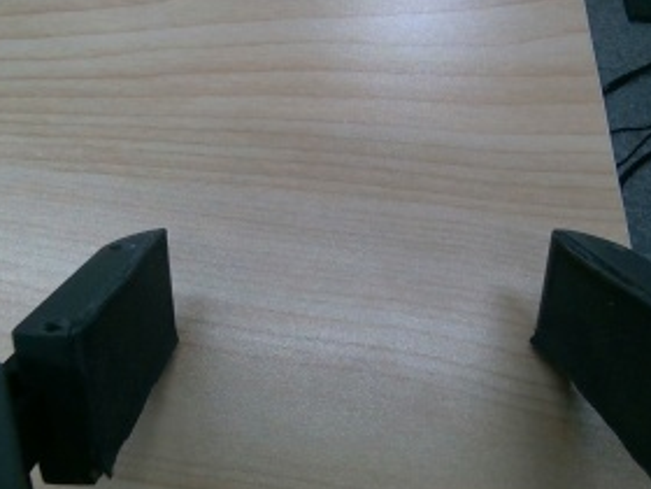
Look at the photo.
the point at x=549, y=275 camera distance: 3.4in
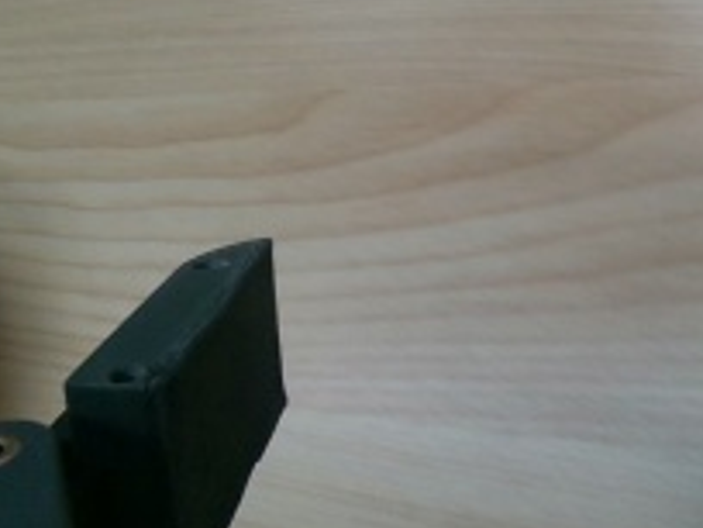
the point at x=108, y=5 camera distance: 10.6in
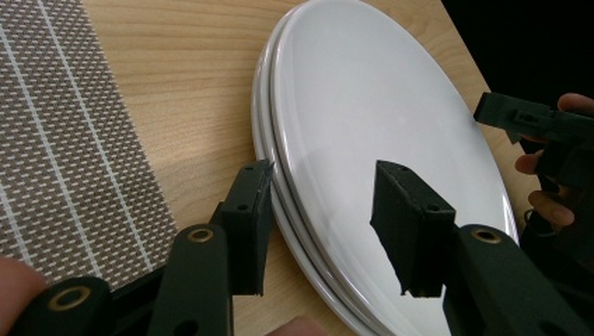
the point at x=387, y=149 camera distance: 7.3in
